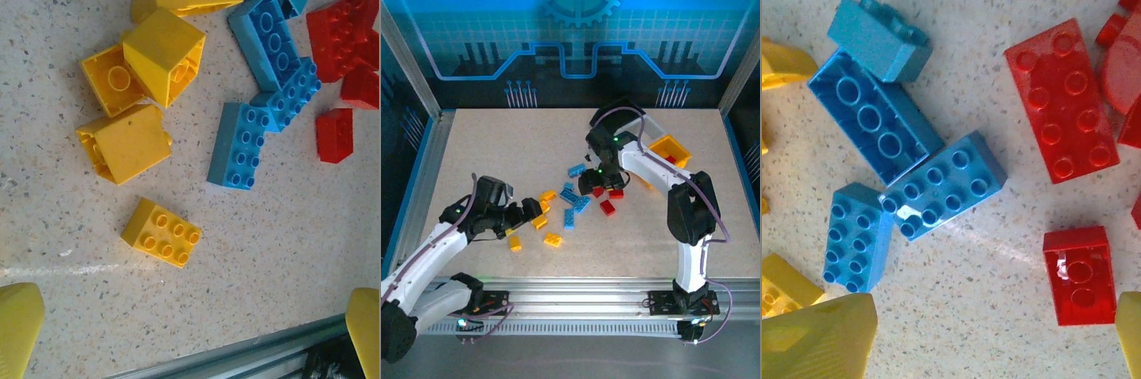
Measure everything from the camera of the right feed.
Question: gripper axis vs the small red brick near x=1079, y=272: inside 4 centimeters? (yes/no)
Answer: No

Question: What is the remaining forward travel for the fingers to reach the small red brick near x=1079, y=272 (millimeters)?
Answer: 53 millimeters from the fingertips.

